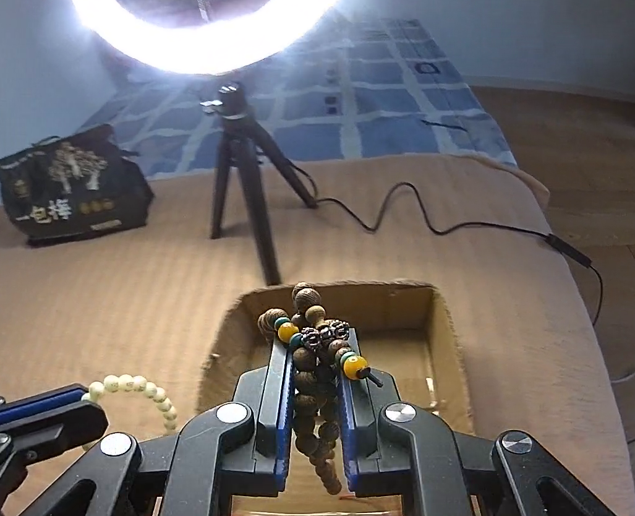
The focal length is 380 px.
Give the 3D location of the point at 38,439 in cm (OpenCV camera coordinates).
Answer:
(-10.6, 7.1, 10.4)

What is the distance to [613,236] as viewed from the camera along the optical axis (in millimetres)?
795

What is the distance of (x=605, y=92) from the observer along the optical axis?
131.3 cm

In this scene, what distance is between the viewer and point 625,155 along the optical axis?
1018 mm

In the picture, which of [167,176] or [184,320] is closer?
[184,320]

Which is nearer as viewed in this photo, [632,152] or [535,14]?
[632,152]

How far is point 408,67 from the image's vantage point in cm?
82.8

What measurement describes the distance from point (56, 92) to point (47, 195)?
561mm

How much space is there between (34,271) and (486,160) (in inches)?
26.96

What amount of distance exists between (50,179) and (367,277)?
1.454ft

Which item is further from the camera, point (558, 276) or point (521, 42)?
point (521, 42)

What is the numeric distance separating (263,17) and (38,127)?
0.821 m

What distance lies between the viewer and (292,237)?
43.9 cm

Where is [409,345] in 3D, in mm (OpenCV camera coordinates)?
(79, 76, 316)

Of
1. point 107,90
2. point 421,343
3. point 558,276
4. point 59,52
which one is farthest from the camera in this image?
point 107,90

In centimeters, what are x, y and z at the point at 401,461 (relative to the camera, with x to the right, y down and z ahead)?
(1.8, 4.3, 7.1)

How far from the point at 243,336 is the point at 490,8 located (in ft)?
5.154

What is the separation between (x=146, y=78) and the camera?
0.986 m

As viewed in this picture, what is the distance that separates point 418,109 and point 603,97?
1.467 metres

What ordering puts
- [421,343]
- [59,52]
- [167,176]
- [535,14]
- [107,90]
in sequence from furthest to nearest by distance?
[535,14]
[107,90]
[59,52]
[167,176]
[421,343]

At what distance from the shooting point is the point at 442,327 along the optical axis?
275 mm

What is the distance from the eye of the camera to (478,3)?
1171 millimetres

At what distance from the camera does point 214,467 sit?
0.064 metres
